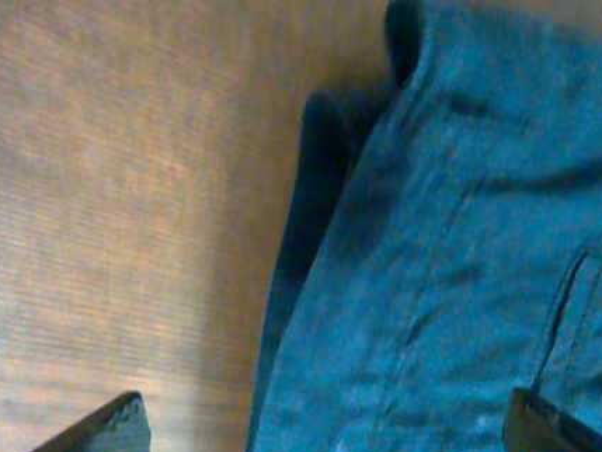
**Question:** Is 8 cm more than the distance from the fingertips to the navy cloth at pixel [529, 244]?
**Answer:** No.

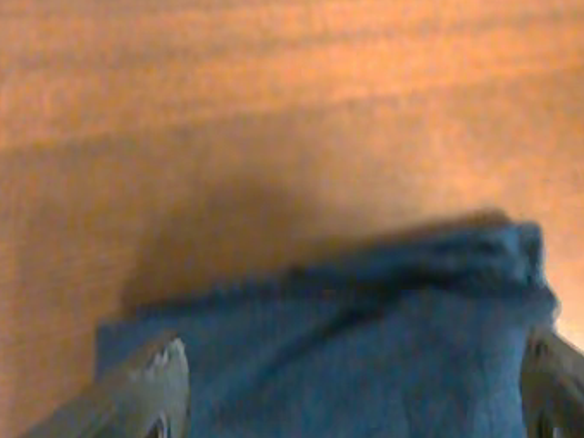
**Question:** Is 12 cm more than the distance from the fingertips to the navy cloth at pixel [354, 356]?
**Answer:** No.

